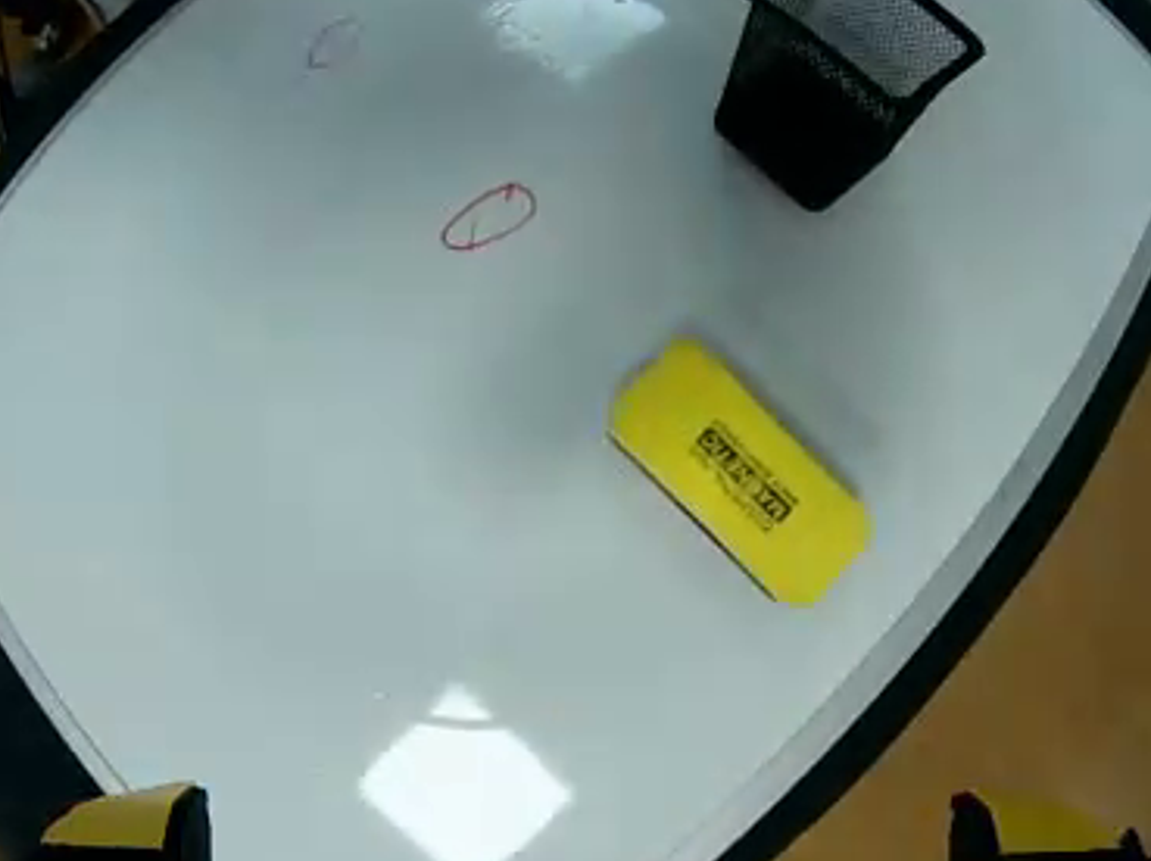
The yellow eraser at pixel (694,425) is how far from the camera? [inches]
9.7 in
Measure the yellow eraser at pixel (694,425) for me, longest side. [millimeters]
109 mm
